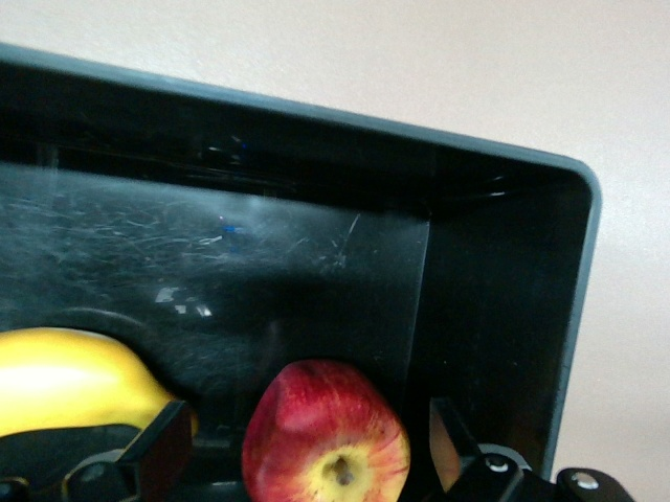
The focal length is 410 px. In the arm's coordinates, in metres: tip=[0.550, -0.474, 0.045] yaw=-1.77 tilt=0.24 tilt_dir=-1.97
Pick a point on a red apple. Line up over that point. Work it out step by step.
Red apple: at (327, 439)
Going straight down, the gripper lands at: (312, 408)
Error right in the picture: about 0.003 m
Error up in the picture: about -0.006 m
Picture right, in the arm's axes = (cos(yaw), sin(yaw)) = (cos(-1.77), sin(-1.77)) = (-0.198, -0.980)
Picture up, in the arm's axes = (-sin(yaw), cos(yaw)) = (0.980, -0.198)
Move = error right * picture right + error up * picture up = 0.003 * (-0.198, -0.980) + (-0.006) * (0.980, -0.198) = (-0.006, -0.002) m
New position = tip + move = (0.550, -0.474) + (-0.006, -0.002) = (0.544, -0.476) m
Length of the move = sqrt((-0.006)^2 + (-0.002)^2) = 0.006 m
Lined up to begin with (within 0.02 m)? 0.006 < 0.02, so yes
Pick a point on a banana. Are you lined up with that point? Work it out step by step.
Banana: at (64, 377)
Going straight down, the gripper lands at: (312, 408)
Error right in the picture: about -0.095 m
Error up in the picture: about 0.017 m
Picture right, in the arm's axes = (cos(yaw), sin(yaw)) = (cos(-1.77), sin(-1.77)) = (-0.198, -0.980)
Picture up, in the arm's axes = (-sin(yaw), cos(yaw)) = (0.980, -0.198)
Move = error right * picture right + error up * picture up = -0.095 * (-0.198, -0.980) + 0.017 * (0.980, -0.198) = (0.035, 0.090) m
New position = tip + move = (0.550, -0.474) + (0.035, 0.090) = (0.585, -0.384) m
Length of the move = sqrt(0.035^2 + 0.090^2) = 0.097 m
Lined up (within 0.02 m)? 0.097 >= 0.02, so no
